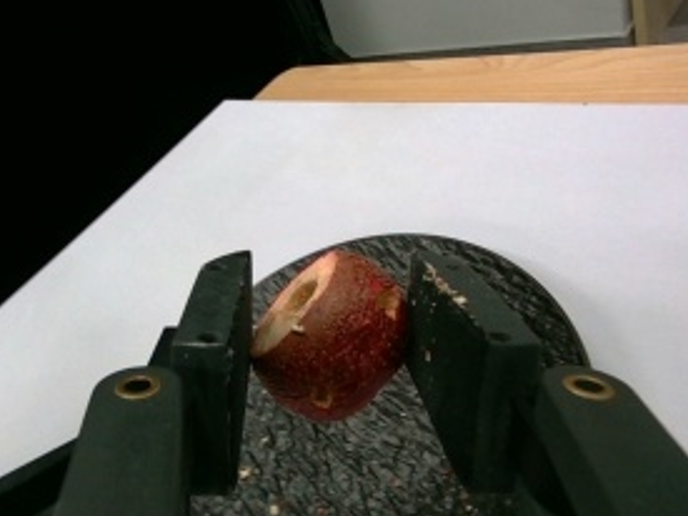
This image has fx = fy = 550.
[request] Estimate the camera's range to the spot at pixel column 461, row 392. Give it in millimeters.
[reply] Approx. 78mm
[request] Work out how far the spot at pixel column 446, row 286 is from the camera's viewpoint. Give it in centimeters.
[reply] Approx. 8.6cm
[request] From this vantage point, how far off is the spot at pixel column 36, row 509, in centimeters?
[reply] Approx. 5.8cm
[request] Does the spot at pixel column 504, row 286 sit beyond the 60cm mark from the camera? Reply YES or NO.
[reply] NO
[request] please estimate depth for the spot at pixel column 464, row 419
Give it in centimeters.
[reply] Approx. 7.8cm
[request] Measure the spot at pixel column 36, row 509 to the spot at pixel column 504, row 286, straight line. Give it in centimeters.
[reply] Approx. 22.6cm
